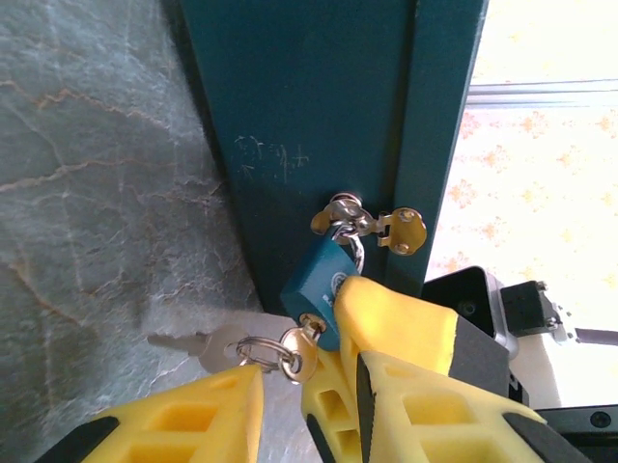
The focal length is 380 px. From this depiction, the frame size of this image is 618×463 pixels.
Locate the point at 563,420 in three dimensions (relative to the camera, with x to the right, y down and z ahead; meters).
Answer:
(0.089, 0.065, 0.130)

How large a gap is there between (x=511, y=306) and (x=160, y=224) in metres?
0.16

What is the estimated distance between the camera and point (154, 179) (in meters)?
0.11

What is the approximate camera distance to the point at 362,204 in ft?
0.42

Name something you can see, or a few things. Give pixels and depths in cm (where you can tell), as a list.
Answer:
- table (96, 192): 9.0 cm
- brass hasp (372, 224): 12.6 cm
- key (309, 333): 10.8 cm
- ring (270, 355)
- box (319, 116): 11.0 cm
- padlock (319, 282): 10.7 cm

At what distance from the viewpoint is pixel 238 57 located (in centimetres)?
10.5

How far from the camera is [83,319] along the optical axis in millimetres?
89

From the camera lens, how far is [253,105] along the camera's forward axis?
11.4 cm

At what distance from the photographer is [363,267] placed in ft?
0.48

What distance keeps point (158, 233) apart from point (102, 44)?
51 millimetres

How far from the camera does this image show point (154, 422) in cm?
6.7

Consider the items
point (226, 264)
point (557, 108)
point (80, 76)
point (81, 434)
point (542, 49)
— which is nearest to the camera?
point (81, 434)

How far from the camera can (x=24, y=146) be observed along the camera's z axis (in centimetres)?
7.3

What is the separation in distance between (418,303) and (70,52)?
4.27 inches

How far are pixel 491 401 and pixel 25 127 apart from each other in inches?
3.97

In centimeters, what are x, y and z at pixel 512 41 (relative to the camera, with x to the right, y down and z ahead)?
(34.1, -31.3, 61.7)

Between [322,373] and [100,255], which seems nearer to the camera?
[100,255]

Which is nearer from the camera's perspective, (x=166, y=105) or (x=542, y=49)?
(x=166, y=105)
